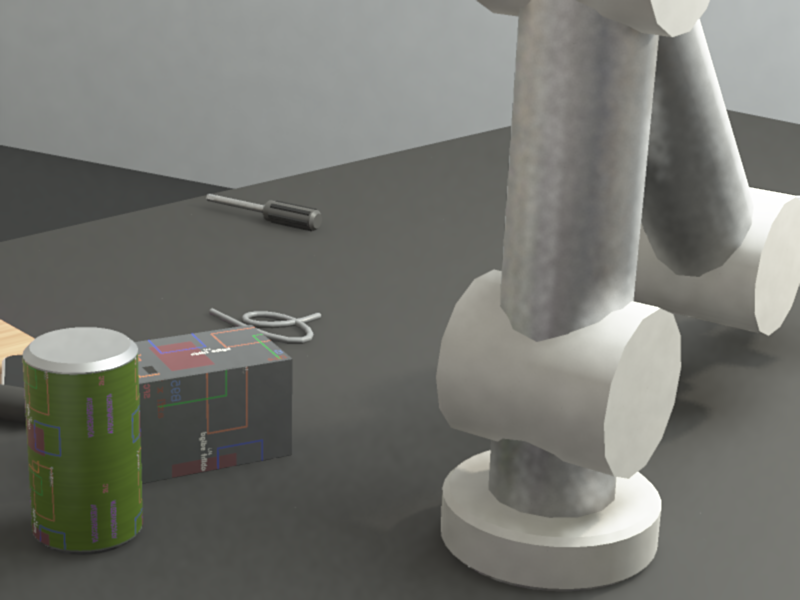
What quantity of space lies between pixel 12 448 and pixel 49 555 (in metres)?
0.155

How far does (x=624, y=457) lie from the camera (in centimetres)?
87.5

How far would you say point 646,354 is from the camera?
2.854 feet

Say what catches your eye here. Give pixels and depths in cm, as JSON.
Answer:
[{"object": "box", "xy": [212, 402], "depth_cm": 100.4}]

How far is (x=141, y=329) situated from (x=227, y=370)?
0.281 meters

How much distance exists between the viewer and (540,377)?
0.859m

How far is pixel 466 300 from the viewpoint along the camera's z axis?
89.8 centimetres

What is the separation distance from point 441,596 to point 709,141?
0.325 meters

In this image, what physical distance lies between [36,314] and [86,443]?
16.99 inches

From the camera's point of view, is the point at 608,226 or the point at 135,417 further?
the point at 135,417

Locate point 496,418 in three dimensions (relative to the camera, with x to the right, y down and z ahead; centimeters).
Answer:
(5.6, 6.8, 88.5)

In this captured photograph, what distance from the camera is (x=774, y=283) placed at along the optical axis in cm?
109.0

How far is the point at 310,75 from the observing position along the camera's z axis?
3747mm

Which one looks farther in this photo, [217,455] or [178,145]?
[178,145]

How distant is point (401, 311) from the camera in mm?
1323

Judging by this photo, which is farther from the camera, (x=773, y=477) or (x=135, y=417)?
(x=773, y=477)

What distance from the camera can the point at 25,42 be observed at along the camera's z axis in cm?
416.0

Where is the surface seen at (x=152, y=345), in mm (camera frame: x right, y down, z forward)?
(-167, 31, 1035)
